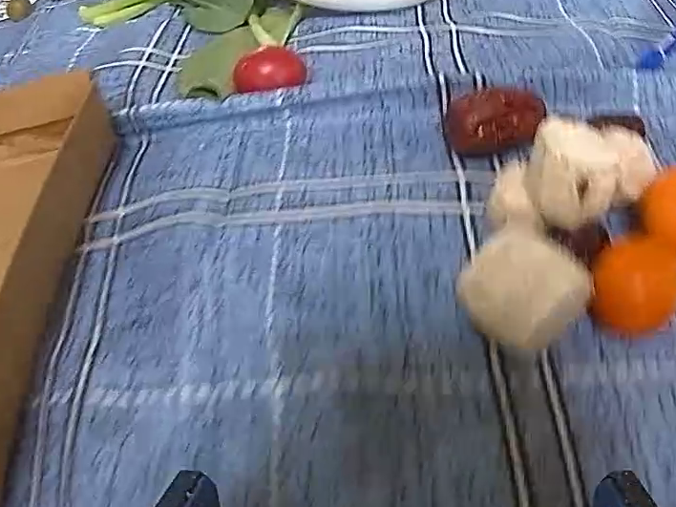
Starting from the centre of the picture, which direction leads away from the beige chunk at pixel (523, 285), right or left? left
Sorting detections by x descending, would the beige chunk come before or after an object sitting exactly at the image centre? before
